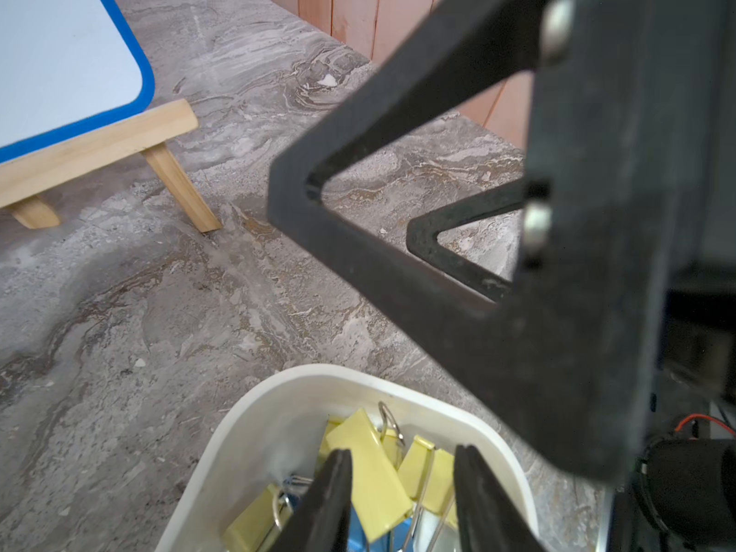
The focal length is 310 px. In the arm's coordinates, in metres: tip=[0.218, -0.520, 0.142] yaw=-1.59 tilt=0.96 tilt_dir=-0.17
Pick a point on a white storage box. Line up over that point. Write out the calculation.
White storage box: at (261, 447)
Going straight down, the gripper lands at: (372, 455)
Offset right in the picture ≈ -0.061 m
Offset up in the picture ≈ 0.004 m
Picture right, in the arm's axes = (cos(yaw), sin(yaw)) = (cos(-1.59), sin(-1.59)) = (-0.019, -1.000)
Picture up, in the arm's axes = (-sin(yaw), cos(yaw)) = (1.000, -0.019)
Move = offset right × picture right + offset up × picture up = -0.061 × (-0.019, -1.000) + 0.004 × (1.000, -0.019) = (0.005, 0.061) m
Target = tip + move = (0.218, -0.520) + (0.005, 0.061) = (0.223, -0.459) m
Distance to move = √(0.005² + 0.061²) = 0.061 m
Lined up before the move (within 0.02 m)? 0.061 ≥ 0.02, so no
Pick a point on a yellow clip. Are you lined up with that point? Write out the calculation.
Yellow clip: at (381, 503)
Going straight down, the gripper lands at: (372, 455)
Offset right in the picture ≈ 0.004 m
Offset up in the picture ≈ -0.020 m
Picture right, in the arm's axes = (cos(yaw), sin(yaw)) = (cos(-1.59), sin(-1.59)) = (-0.019, -1.000)
Picture up, in the arm's axes = (-sin(yaw), cos(yaw)) = (1.000, -0.019)
Move = offset right × picture right + offset up × picture up = 0.004 × (-0.019, -1.000) + (-0.020) × (1.000, -0.019) = (-0.020, -0.004) m
Target = tip + move = (0.218, -0.520) + (-0.020, -0.004) = (0.198, -0.524) m
Distance to move = √((-0.020)² + (-0.004)²) = 0.02040 m
Lined up (within 0.02 m)? 0.02040 ≥ 0.02, so no
